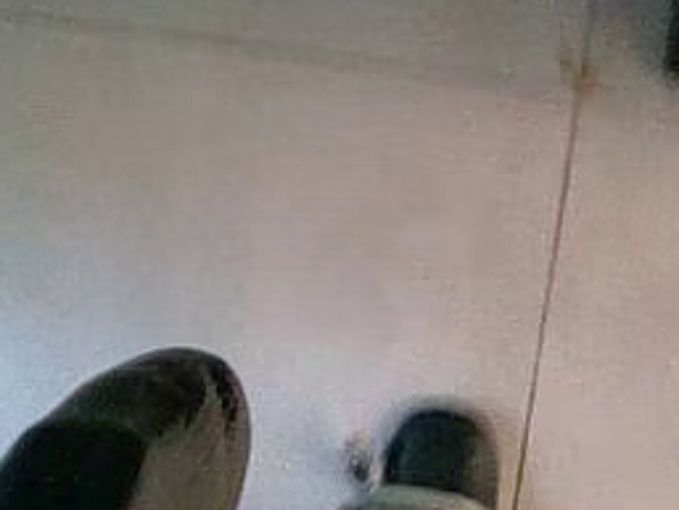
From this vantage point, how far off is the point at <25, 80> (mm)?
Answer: 705 mm
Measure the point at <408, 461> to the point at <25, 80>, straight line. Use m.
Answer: 0.346 m
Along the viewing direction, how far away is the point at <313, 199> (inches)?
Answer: 26.6 in
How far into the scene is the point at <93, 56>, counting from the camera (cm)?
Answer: 70.0 cm
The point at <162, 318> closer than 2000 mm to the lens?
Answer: yes
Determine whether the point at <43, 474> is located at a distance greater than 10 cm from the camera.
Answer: no
